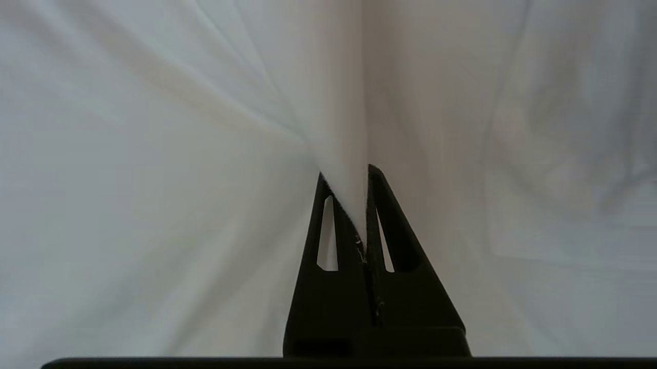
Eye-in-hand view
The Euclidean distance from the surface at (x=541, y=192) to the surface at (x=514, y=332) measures eighty-eight millimetres.
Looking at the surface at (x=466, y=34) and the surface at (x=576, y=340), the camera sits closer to the surface at (x=466, y=34).
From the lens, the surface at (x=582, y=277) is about one hundred sixty-five millimetres away.
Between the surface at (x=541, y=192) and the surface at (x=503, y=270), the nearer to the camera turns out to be the surface at (x=541, y=192).
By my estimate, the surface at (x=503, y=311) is one hundred eighty-six millimetres from the camera.
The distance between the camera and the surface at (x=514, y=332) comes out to one hundred eighty-nine millimetres.
